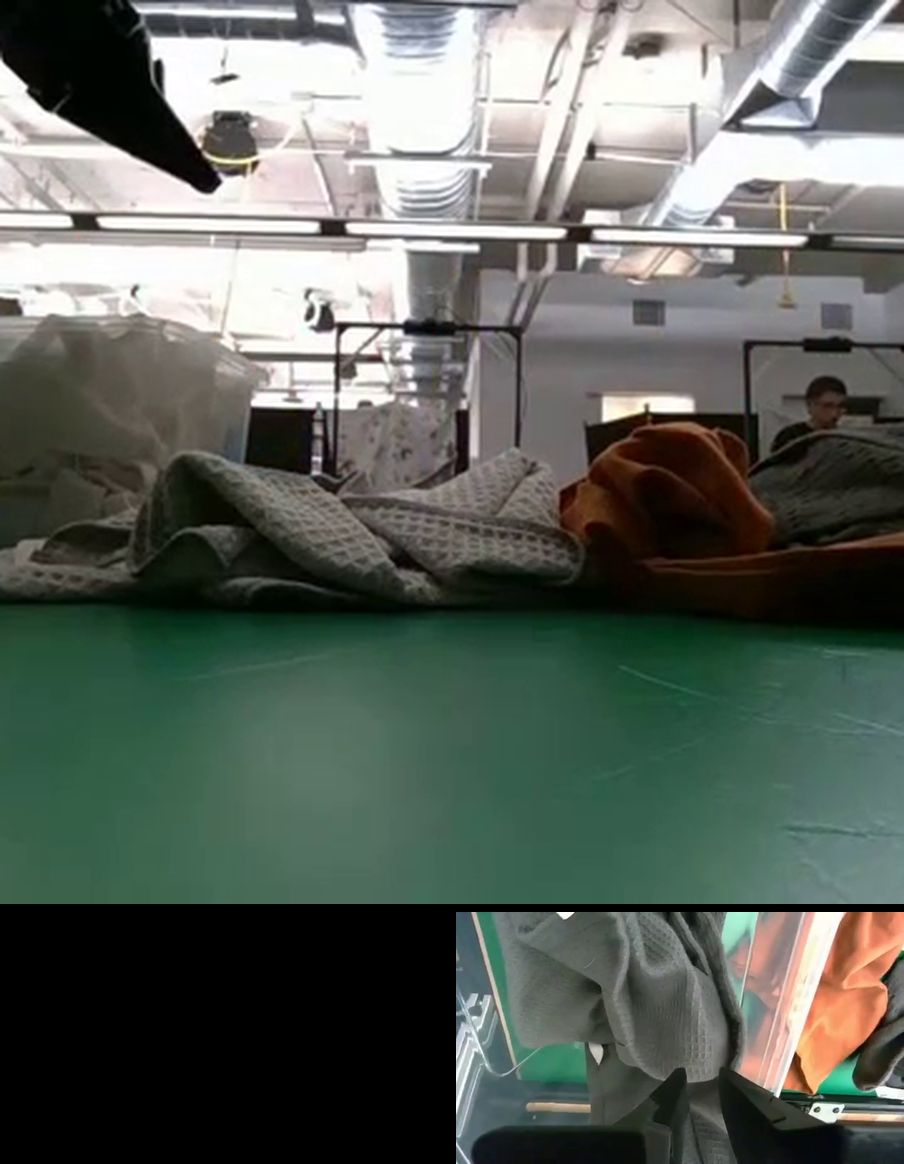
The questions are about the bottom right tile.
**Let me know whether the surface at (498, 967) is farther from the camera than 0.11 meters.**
Yes.

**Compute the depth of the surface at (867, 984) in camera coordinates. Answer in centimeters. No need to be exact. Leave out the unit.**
22

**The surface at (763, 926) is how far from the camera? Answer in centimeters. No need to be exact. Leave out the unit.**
21

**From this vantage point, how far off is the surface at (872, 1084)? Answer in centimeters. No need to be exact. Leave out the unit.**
25

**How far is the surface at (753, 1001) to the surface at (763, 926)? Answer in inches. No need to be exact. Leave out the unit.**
3

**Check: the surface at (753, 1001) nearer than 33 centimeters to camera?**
Yes.

